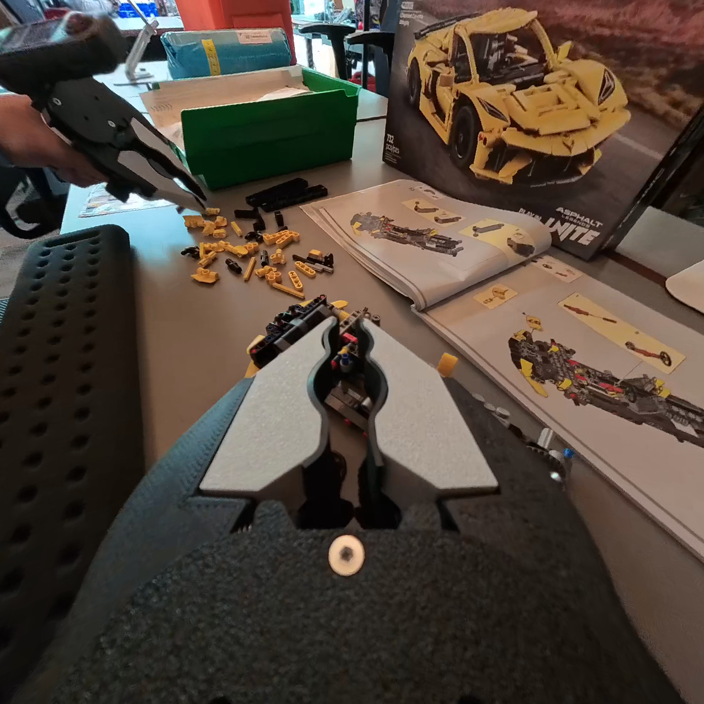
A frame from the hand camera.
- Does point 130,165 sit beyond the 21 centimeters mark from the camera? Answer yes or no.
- yes
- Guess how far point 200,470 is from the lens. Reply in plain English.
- Its depth is about 6.8 centimeters.
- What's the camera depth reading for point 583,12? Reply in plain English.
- Somewhere near 26.2 centimeters.
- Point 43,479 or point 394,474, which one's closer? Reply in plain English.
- I'd say point 394,474.
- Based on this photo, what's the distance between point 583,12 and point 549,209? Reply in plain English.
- 16.1 centimeters or so.
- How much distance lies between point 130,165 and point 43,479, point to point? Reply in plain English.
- 32.0 centimeters or so.
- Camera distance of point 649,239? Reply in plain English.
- Approximately 37.1 centimeters.
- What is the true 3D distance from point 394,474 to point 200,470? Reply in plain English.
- ~4.4 centimeters
